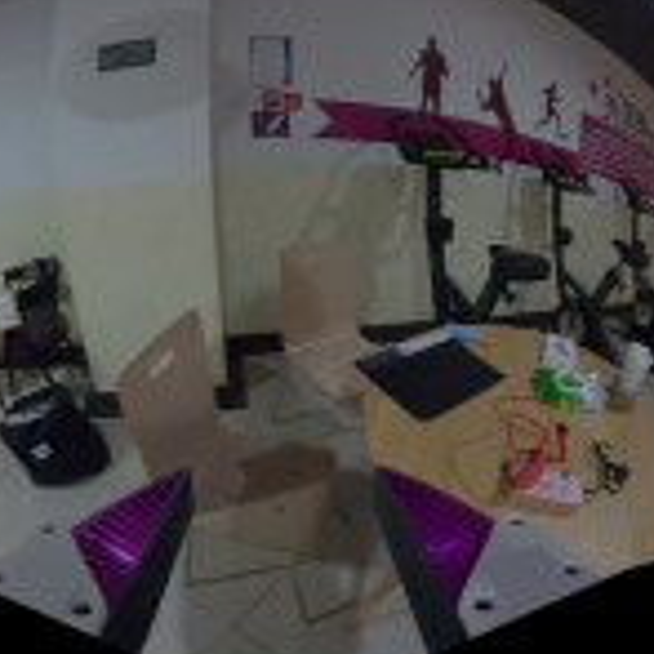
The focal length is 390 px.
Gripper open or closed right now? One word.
Open

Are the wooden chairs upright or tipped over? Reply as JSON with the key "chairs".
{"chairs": "upright"}

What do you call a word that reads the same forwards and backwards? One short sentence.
It's called a palindrome.

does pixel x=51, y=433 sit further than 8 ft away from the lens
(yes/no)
No

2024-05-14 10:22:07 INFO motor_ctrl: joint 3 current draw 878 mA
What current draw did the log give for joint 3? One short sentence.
Joint 3 was drawing 878 mA.

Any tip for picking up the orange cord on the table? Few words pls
Grip gently, avoid snagging or yanking it

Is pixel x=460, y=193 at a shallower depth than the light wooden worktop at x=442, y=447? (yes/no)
No

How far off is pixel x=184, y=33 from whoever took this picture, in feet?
3.5 ft

